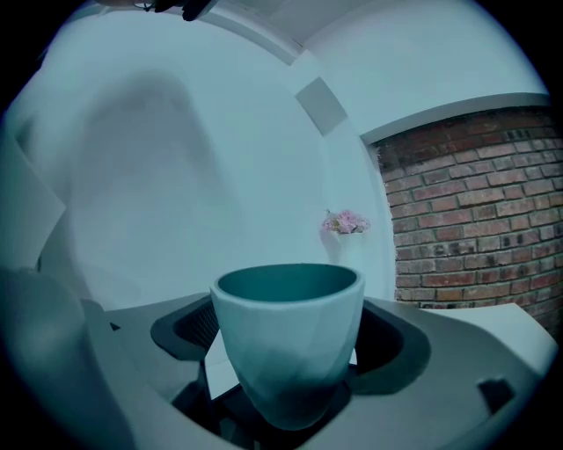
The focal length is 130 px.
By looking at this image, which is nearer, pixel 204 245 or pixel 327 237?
pixel 204 245

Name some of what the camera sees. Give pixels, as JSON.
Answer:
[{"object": "cup", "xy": [288, 338]}]

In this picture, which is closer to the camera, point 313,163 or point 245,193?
point 245,193

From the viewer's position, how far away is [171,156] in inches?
7.04

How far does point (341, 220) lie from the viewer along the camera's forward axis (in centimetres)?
33.1

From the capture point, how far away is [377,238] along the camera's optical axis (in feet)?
1.137

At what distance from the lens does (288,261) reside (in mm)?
308

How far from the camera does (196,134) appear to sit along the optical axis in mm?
209

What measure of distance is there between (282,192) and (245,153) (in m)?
0.128

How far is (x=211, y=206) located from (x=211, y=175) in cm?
6.0

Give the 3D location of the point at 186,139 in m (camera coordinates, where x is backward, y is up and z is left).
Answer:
(-0.197, 0.165, 0.182)

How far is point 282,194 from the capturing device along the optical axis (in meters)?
0.327

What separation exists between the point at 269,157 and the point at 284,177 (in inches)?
2.49

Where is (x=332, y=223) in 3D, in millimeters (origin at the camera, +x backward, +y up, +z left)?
(-350, 4, -138)

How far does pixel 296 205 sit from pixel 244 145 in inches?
7.79

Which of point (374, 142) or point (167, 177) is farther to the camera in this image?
point (374, 142)

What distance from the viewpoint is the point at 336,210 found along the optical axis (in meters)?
0.442

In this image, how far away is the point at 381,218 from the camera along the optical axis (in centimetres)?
37.9
